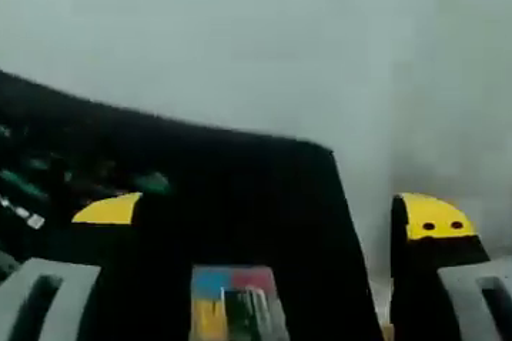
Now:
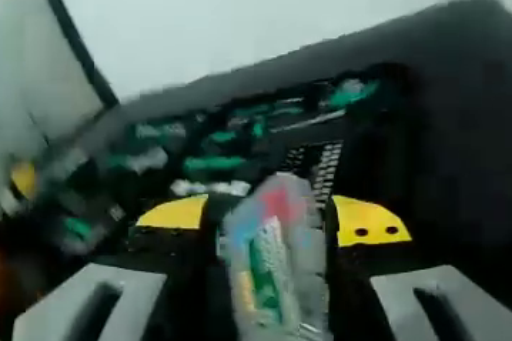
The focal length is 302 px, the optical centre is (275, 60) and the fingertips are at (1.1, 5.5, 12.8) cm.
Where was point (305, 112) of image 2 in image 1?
[111, 179]
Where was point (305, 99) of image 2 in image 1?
[116, 166]
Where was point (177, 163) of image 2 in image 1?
out of view
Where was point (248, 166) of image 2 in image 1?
[50, 206]
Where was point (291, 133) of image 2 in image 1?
[92, 194]
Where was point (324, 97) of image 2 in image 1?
[132, 174]
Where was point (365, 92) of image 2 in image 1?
[166, 189]
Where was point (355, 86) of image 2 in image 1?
[161, 179]
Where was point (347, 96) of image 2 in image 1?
[150, 184]
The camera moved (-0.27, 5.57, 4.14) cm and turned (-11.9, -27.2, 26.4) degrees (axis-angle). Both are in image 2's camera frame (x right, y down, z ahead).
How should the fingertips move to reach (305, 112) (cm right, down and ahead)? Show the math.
Same point in image 1: (111, 179)
Lens distortion: too large to triangulate
Depth ≈ 34.6 cm
Right of the camera ≈ 3.6 cm
Down from the camera ≈ 6.0 cm
Offset = (right, down, depth) − fingertips = (3.6, 6.0, 34.6) − (1.1, 5.5, 12.8) = (2.5, 0.5, 21.8) cm
Between the fingers? no
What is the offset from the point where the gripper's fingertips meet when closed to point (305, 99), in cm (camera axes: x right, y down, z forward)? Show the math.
Same point in image 1: (116, 166)
Lens distortion: too large to triangulate
Depth ≈ 37.5 cm
Right of the camera = (x − centre x) × depth / focal length = (305 − 275) × 37.5 / 302 = 3.7 cm
Down from the camera = (y − centre y) × depth / focal length = (99 − 60) × 37.5 / 302 = 4.8 cm
Offset = (right, down, depth) − fingertips = (3.7, 4.8, 37.5) − (1.1, 5.5, 12.8) = (2.6, -0.7, 24.7) cm
Between the fingers? no
